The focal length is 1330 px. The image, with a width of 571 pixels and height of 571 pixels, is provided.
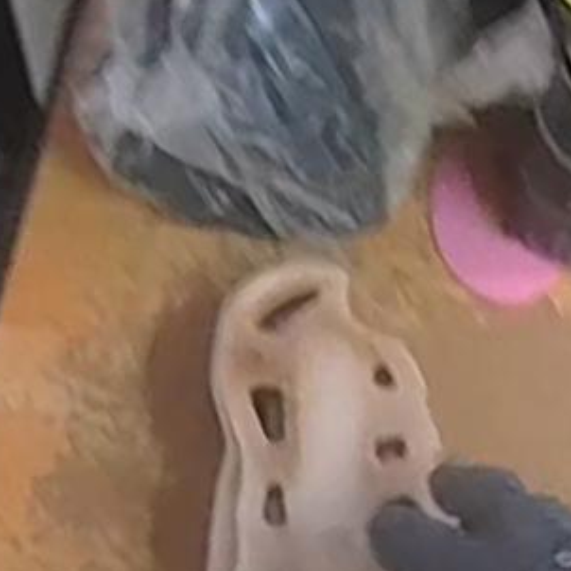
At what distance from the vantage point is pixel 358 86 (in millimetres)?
740

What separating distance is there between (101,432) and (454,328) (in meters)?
0.197

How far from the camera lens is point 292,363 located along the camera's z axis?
0.648m

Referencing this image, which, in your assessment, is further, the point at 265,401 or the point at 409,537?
the point at 265,401

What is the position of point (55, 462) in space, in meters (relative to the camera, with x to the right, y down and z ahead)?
(-0.114, 0.087, 0.656)

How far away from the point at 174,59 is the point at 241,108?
0.171 ft

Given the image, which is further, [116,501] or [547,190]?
[547,190]

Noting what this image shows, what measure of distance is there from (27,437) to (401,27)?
0.293 meters

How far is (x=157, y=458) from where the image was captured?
664 mm

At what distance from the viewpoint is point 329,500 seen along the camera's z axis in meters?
0.606

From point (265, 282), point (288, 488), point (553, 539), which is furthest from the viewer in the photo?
point (265, 282)

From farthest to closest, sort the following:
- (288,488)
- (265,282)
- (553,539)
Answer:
(265,282) > (288,488) > (553,539)

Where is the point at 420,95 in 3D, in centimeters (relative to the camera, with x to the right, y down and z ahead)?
(7.2, -10.0, 72.1)

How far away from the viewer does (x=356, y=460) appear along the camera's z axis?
0.618 m

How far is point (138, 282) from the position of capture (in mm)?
726

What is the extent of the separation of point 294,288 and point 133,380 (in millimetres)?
97

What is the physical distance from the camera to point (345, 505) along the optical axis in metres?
0.605

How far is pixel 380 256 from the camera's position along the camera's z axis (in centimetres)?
74.2

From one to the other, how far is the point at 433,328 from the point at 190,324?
0.431ft

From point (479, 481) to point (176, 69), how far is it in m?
0.288

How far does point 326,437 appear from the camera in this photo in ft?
2.044

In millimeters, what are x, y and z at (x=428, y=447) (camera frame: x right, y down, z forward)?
(67, 76, 621)

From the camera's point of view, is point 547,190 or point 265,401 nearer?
point 265,401
